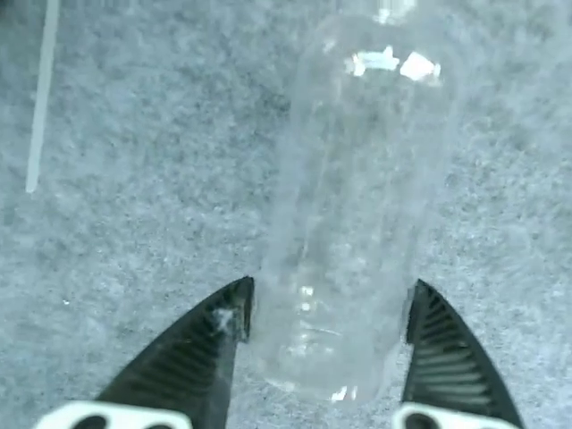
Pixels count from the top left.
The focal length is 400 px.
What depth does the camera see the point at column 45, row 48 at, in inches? 5
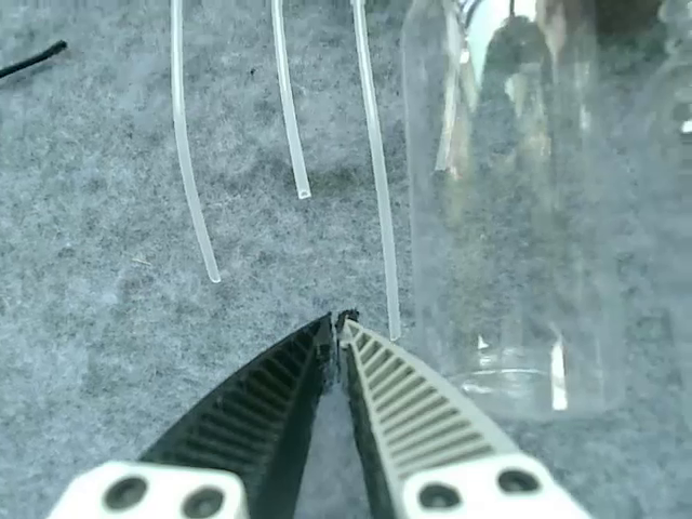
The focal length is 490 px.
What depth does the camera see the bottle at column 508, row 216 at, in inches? 5
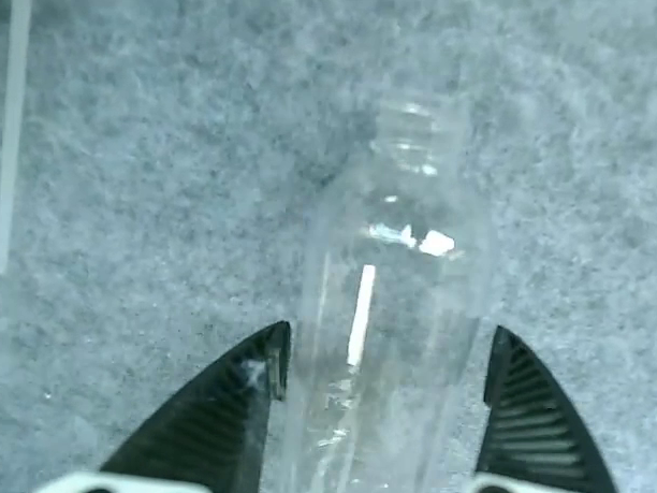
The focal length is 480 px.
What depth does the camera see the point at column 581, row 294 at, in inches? 5
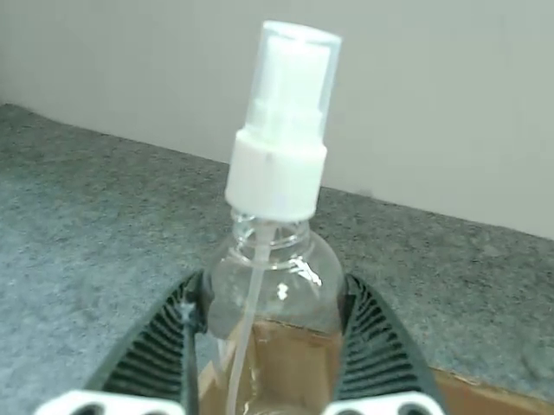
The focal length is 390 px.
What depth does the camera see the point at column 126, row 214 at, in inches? 12
